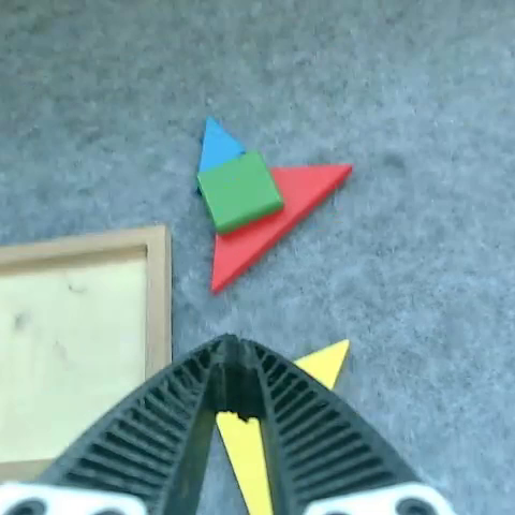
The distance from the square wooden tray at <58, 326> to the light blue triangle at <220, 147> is 0.124 m.
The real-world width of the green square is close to 0.034 m.
